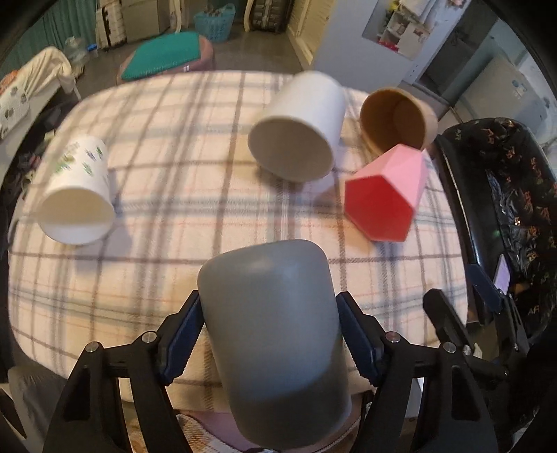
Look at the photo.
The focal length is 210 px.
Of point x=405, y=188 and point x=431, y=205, point x=431, y=205 is lower.
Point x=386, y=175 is 6.0 centimetres above the table.
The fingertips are 2.4 centimetres off the table.
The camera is 15.8 centimetres above the table.
